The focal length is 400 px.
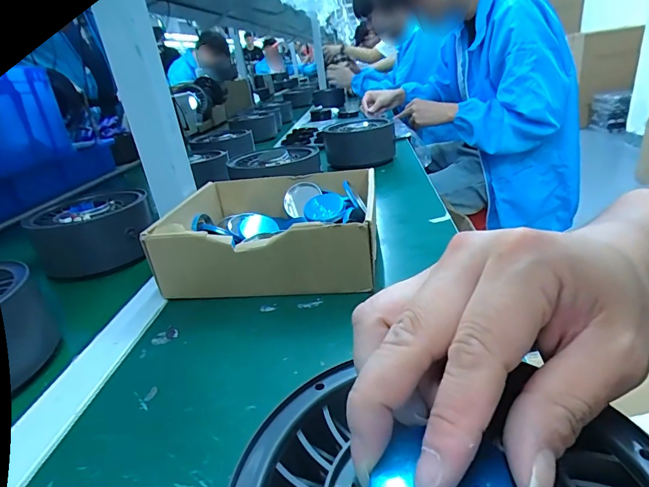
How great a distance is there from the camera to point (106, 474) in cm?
22.5

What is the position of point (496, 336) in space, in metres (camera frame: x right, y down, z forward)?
(0.054, 0.029, 0.127)

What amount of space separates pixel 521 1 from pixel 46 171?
1.152 m

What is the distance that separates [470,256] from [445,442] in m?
0.066

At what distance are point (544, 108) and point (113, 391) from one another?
111.8 cm

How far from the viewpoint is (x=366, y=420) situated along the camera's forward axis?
0.133 m

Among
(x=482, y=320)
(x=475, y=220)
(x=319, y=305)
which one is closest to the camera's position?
(x=482, y=320)

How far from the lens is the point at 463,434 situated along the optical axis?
4.72 inches

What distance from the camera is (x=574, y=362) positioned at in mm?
133

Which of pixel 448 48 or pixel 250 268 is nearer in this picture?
pixel 250 268

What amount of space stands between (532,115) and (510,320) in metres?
1.074

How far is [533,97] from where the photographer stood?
3.294 feet

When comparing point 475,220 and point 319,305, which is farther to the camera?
point 475,220

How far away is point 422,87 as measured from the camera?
1448 millimetres

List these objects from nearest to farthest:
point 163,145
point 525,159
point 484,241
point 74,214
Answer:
1. point 484,241
2. point 163,145
3. point 74,214
4. point 525,159

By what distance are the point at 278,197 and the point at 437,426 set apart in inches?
16.69

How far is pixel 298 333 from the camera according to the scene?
323 mm

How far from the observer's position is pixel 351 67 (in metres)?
1.909

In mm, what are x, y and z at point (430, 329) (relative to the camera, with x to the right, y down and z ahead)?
(37, 30, 141)

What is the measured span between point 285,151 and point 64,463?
0.489 meters

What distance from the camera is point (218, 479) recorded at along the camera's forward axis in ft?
0.705

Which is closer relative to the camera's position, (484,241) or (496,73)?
(484,241)

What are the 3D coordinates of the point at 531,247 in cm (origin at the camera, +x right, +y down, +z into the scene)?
(6.9, 0.1, 13.5)
